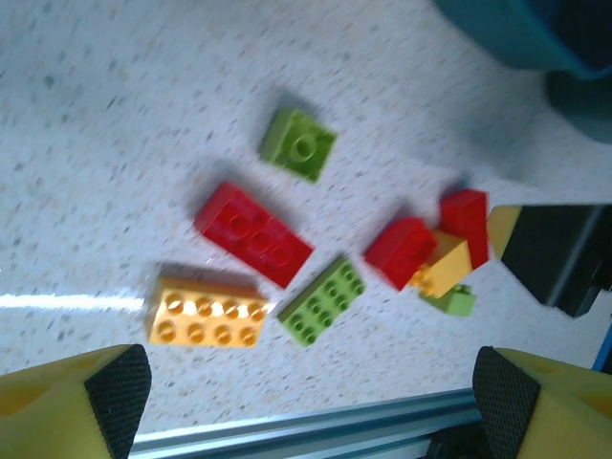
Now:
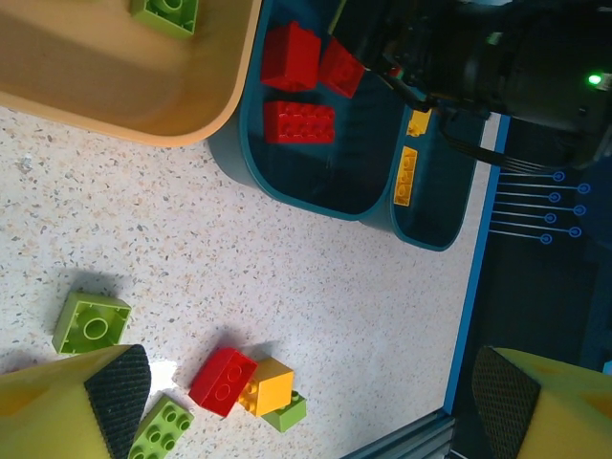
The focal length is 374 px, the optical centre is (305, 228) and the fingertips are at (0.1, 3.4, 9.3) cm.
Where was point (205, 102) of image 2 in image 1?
out of view
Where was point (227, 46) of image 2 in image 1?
out of view
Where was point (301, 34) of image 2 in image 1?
out of view
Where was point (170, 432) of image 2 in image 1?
[344, 294]
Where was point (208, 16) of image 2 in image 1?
out of view
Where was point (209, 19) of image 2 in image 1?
out of view
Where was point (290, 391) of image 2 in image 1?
[461, 282]
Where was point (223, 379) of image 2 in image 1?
[401, 251]
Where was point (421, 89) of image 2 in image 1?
out of view
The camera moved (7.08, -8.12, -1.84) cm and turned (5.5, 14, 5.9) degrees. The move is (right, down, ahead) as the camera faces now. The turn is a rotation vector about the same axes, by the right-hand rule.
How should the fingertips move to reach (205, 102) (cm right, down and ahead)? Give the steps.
In image 1: out of view, so can't triangulate
Depth ≈ 22.1 cm
Right of the camera = (x - centre x) * depth / focal length = (205 - 305) * 22.1 / 374 = -5.9 cm
Down from the camera = (y - centre y) * depth / focal length = (102 - 228) * 22.1 / 374 = -7.4 cm
Offset = (right, down, depth) - fingertips = (-5.9, -7.4, 22.1) - (0.1, 3.4, 9.3) = (-6.0, -10.8, 12.8) cm
Between the fingers? no
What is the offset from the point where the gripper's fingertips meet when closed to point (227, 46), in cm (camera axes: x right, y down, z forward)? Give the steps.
In image 1: out of view, so can't triangulate
Depth ≈ 21.9 cm
Right of the camera ≈ -4.7 cm
Down from the camera ≈ -10.8 cm
Offset = (right, down, depth) - fingertips = (-4.7, -10.8, 21.9) - (0.1, 3.4, 9.3) = (-4.8, -14.2, 12.6) cm
Between the fingers? no
